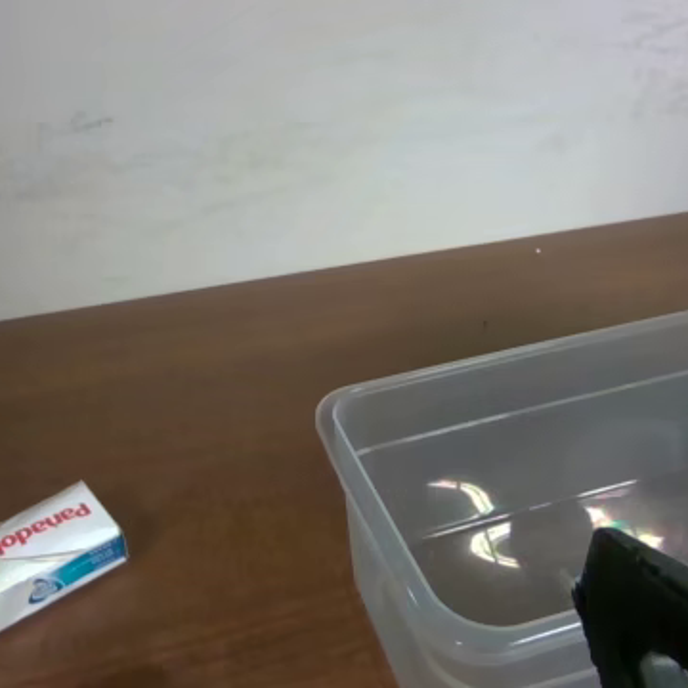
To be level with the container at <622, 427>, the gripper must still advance 7.6 in.
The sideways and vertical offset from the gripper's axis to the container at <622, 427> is 6.7 in right and 4.0 in down.
